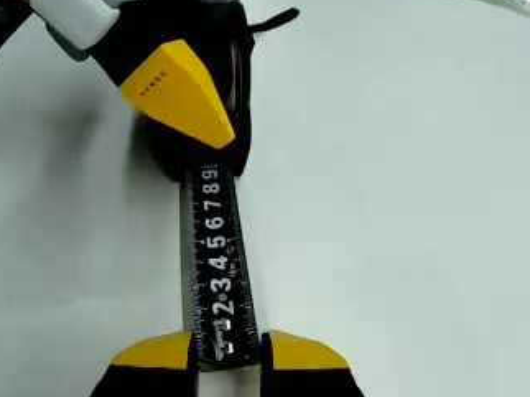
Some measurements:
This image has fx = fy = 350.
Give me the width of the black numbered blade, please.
2.4 cm.
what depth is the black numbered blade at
13.4 cm.
